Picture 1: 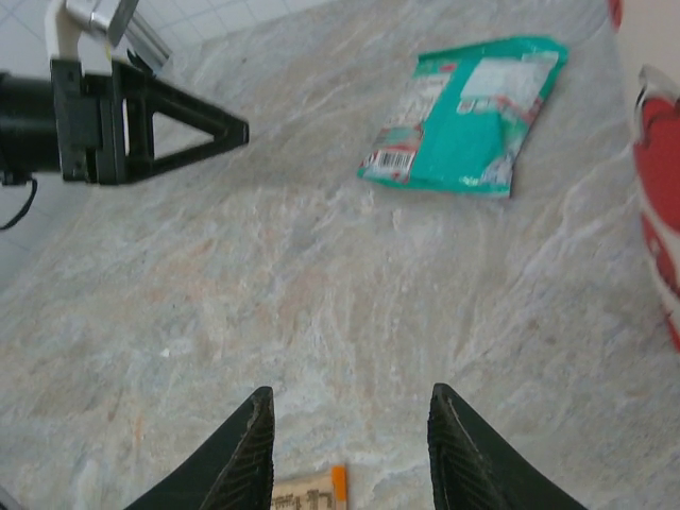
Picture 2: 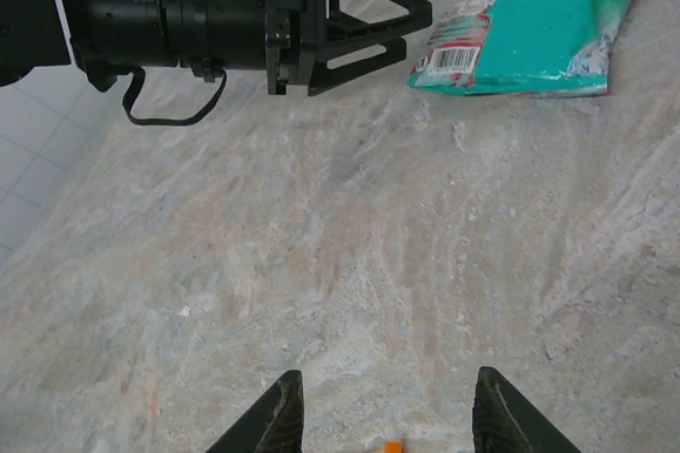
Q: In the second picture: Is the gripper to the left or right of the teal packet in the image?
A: Left.
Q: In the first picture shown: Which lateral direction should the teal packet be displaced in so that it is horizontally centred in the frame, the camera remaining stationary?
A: Left.
